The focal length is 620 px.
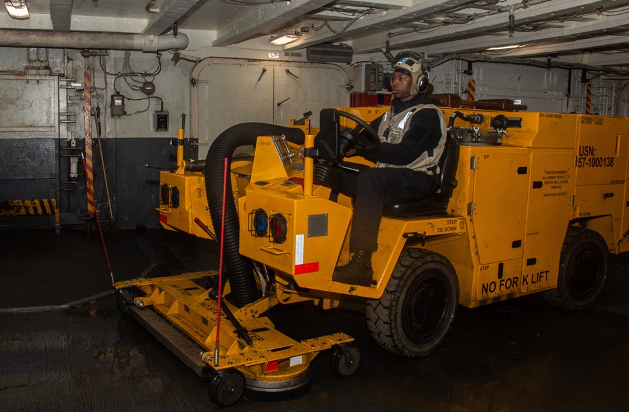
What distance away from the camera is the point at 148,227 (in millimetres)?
10596

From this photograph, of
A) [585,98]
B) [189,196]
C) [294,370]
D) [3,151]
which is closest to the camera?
[294,370]

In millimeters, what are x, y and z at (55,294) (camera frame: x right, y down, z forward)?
(-2698, 920, 6473)

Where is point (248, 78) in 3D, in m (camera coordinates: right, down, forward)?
(-1.13, -2.21, 10.76)

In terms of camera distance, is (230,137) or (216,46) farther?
(216,46)

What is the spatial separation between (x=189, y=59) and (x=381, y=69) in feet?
11.5

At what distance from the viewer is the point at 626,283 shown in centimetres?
751

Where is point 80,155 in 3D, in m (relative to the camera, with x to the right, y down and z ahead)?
(-3.77, -0.81, 10.00)

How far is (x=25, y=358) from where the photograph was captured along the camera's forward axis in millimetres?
4826

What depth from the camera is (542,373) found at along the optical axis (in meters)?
4.86

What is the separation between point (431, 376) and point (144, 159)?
7106 millimetres

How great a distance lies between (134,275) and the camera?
24.2 feet

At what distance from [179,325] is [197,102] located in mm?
6211

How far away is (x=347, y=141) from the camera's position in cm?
441

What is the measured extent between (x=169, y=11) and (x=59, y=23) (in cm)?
192

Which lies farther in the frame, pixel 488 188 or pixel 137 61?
pixel 137 61

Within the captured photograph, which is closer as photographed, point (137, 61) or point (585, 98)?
point (137, 61)

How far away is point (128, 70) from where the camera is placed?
33.2 feet

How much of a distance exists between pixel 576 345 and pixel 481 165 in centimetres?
183

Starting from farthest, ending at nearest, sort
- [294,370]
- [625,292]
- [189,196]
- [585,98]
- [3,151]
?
[585,98]
[3,151]
[625,292]
[189,196]
[294,370]

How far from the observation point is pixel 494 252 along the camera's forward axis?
5353 millimetres

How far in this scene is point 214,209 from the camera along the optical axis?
15.6ft

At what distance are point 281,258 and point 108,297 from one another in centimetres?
307
